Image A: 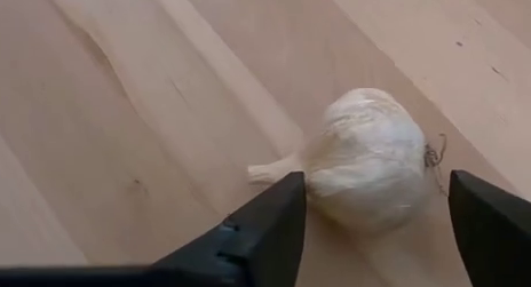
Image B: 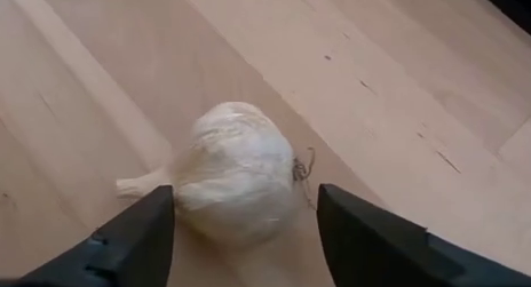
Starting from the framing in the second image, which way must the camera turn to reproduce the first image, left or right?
left
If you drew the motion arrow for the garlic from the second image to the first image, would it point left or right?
right
